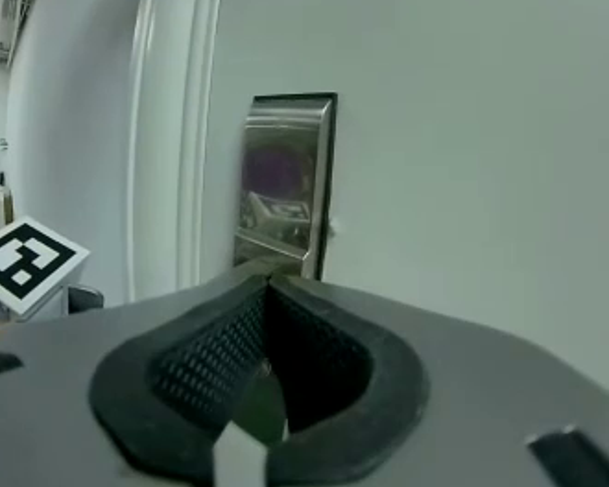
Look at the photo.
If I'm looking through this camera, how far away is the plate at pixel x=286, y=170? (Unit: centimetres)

roughly 18 cm

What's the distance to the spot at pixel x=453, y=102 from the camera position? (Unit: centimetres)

roughly 13 cm

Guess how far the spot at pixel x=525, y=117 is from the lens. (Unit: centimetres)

roughly 11 cm

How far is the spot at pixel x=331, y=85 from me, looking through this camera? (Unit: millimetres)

roughly 156 mm

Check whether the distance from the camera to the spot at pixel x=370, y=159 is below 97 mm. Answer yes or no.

no

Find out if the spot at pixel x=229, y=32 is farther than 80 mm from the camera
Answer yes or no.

yes

